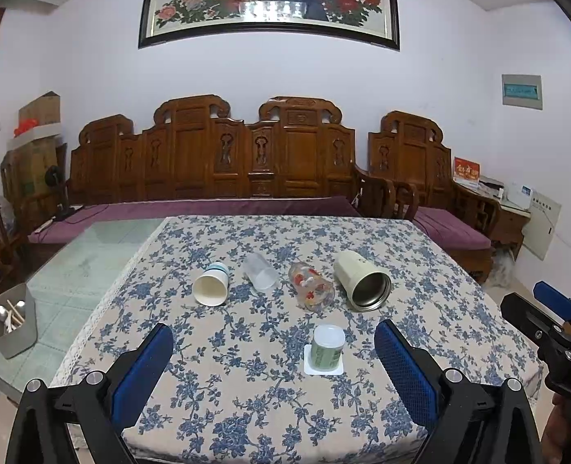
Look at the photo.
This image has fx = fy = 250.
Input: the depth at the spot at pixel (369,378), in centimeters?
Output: 32.6 cm
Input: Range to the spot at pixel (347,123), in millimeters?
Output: 1530 mm
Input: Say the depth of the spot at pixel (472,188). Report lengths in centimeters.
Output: 144.9 cm
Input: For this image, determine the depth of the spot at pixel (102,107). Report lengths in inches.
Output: 52.8 in
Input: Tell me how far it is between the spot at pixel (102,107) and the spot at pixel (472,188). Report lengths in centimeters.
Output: 279.1 cm
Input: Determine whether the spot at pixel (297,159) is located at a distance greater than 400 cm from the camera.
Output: No
